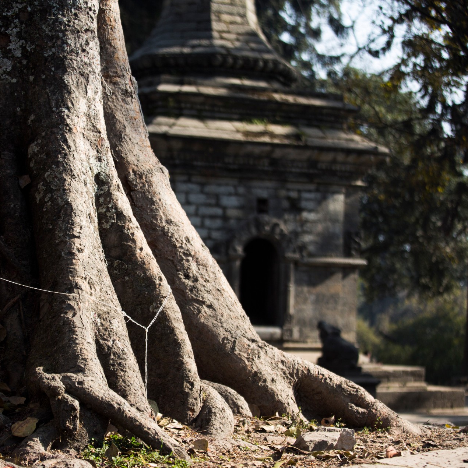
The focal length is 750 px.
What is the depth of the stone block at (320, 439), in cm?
419.1
